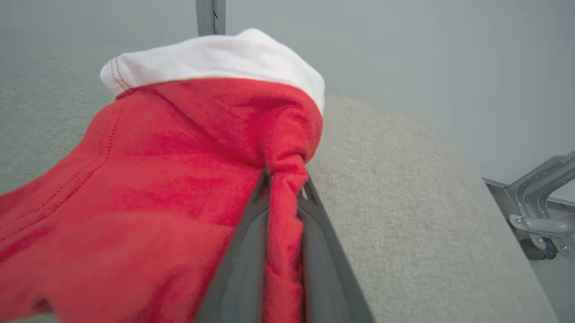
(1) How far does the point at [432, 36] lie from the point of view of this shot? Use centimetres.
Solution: It's roughly 44 cm from the lens.
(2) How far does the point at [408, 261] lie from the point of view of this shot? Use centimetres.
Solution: It's roughly 15 cm from the lens.
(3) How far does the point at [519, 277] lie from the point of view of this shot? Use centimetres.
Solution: It's roughly 16 cm from the lens.
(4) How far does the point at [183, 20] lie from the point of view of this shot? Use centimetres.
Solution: It's roughly 48 cm from the lens.
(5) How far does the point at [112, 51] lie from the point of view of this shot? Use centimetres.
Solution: It's roughly 24 cm from the lens.
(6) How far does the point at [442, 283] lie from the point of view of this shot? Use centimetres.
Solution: It's roughly 15 cm from the lens.
